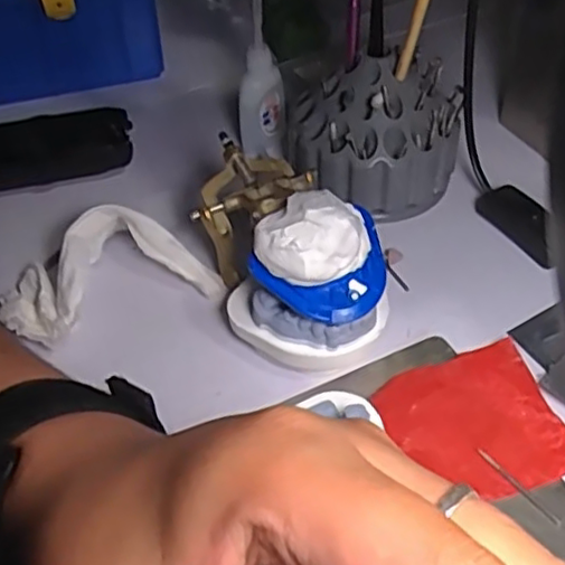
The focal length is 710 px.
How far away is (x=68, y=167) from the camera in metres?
0.456

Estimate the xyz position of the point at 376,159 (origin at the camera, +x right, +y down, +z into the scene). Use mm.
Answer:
(70, -91, 515)

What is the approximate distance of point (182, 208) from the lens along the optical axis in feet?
1.467

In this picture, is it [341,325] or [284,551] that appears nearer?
[284,551]

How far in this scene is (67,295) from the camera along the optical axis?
0.362 metres

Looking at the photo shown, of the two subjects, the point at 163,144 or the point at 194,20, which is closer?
the point at 163,144

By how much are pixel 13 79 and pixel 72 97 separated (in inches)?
1.73

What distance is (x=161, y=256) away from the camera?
0.387 metres

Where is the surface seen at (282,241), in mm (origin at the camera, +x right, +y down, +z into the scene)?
(0, -18, 307)

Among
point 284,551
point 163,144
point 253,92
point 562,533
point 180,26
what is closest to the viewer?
point 284,551

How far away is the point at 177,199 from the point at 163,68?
161mm

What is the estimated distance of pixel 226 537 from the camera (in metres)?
0.139

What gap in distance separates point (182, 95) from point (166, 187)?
0.344ft

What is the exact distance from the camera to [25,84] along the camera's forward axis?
1.710 feet

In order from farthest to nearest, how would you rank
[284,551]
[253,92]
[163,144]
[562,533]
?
[163,144]
[253,92]
[562,533]
[284,551]

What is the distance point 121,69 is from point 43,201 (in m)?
0.136

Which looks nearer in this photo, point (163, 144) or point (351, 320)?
point (351, 320)

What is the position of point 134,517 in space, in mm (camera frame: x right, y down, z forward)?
(-32, 51, 158)

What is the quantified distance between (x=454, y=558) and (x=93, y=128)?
0.398 meters

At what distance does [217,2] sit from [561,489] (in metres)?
0.537

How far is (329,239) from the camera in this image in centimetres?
30.6

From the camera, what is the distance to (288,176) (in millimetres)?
377

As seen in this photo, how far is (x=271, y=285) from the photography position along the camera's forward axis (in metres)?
0.322
